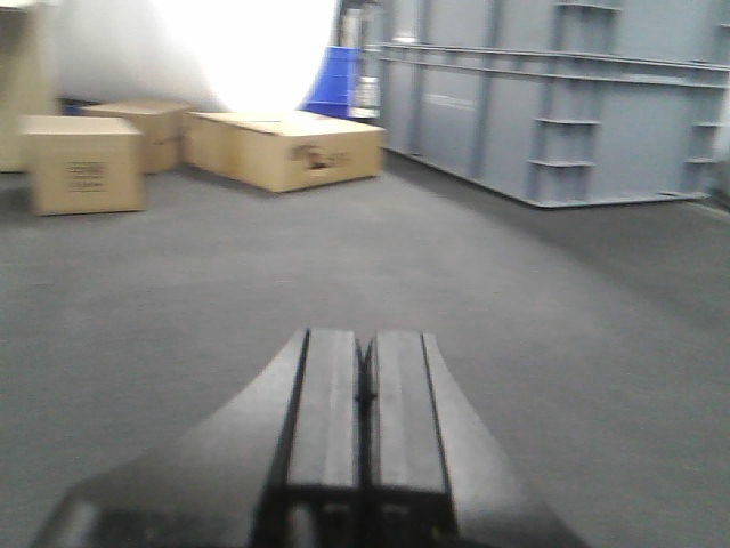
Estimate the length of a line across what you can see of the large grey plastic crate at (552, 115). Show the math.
True size ≈ 21.8 cm
Opposite edges: (547, 206), (556, 52)
Size in pixels = √((556 − 547)² + (206 − 52)²) = 154 px
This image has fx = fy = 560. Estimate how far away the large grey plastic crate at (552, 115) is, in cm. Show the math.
Distance = focal length × true size ÷ size in pixels = 560 × 21.8 ÷ 154 = 79.3 cm
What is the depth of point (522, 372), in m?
0.41
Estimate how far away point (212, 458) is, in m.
0.07
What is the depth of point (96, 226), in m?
0.65
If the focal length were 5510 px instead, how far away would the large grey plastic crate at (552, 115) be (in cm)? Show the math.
Distance = focal length × true size ÷ size in pixels = 5510 × 21.8 ÷ 154 = 780.0 cm
